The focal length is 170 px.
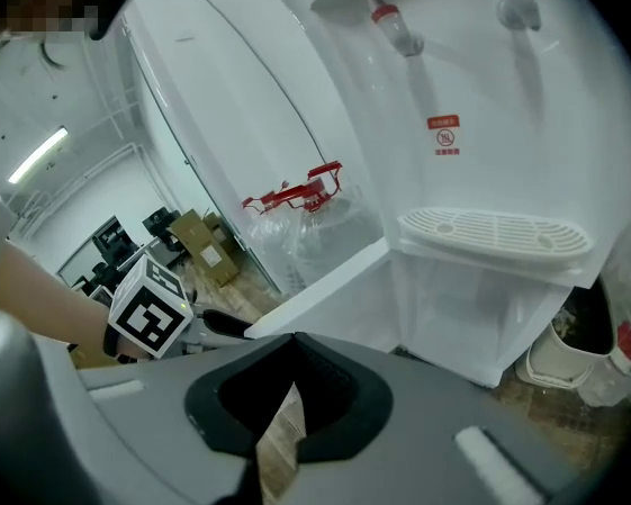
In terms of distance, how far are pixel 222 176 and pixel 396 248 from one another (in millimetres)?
683

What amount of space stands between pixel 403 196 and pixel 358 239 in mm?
165

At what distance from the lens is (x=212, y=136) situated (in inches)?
20.93

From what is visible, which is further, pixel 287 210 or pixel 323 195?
pixel 287 210

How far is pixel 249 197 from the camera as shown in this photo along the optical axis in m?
0.624

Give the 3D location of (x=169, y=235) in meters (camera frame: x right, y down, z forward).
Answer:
(-2.779, -0.321, 2.553)

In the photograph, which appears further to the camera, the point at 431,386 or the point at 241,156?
the point at 241,156

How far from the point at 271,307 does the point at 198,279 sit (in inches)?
55.91

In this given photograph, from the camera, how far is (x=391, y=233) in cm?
24.6

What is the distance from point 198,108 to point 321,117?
52.3 cm

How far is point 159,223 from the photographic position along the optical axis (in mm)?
2376

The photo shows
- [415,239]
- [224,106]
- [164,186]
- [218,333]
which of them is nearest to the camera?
[218,333]

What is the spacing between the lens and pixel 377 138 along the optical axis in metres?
0.178

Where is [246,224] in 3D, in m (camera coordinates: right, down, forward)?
(-0.302, -0.125, 0.706)

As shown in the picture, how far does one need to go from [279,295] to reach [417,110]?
942mm

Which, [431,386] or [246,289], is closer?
[431,386]

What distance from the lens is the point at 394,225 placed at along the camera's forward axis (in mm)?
235

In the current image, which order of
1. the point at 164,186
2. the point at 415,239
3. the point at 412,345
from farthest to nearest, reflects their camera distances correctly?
the point at 164,186, the point at 412,345, the point at 415,239

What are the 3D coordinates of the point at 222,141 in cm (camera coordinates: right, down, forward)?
(-37.5, -46.4, 56.0)

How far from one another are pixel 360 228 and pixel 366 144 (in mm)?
199

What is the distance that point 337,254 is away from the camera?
1.218 ft

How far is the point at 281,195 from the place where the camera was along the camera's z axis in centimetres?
33.7

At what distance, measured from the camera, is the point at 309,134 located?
1.603ft
